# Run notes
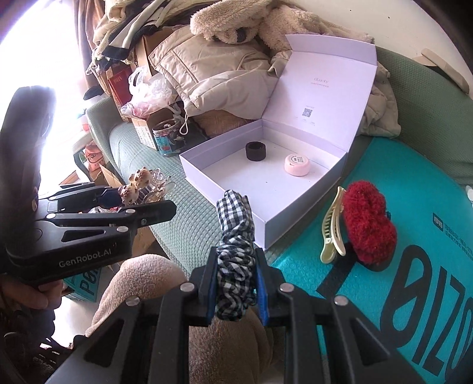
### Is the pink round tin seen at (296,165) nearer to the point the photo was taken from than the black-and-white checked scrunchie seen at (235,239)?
No

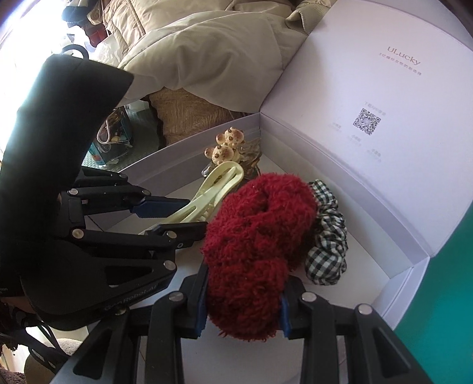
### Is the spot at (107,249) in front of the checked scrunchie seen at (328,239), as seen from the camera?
Yes

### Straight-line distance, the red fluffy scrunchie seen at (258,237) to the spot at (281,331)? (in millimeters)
82 mm

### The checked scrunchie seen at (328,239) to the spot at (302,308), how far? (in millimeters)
51 mm

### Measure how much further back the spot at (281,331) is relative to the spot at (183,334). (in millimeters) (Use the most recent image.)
52 mm

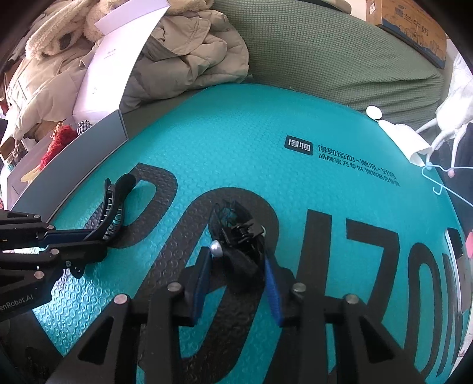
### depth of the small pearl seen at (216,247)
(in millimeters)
114 mm

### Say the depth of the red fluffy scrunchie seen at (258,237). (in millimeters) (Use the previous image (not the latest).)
98 mm

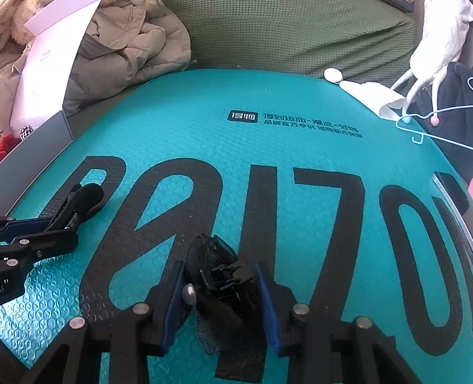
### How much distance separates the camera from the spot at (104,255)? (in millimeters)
130 mm

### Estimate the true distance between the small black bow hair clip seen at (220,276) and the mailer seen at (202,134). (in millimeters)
183 mm

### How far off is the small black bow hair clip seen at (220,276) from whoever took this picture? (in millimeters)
100 mm

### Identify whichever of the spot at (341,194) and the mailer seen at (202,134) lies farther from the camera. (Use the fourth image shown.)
The mailer seen at (202,134)

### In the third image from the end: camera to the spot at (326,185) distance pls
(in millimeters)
163 mm

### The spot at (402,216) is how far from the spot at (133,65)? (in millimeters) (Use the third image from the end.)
258 mm

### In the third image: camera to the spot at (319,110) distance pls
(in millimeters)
322 mm

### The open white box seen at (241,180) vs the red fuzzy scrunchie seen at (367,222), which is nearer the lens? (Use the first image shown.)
The red fuzzy scrunchie

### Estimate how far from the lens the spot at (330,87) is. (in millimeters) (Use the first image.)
278 mm

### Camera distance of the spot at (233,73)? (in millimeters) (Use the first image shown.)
327 mm

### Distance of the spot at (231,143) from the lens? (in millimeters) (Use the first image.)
380 mm

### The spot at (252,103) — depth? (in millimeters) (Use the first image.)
361 mm

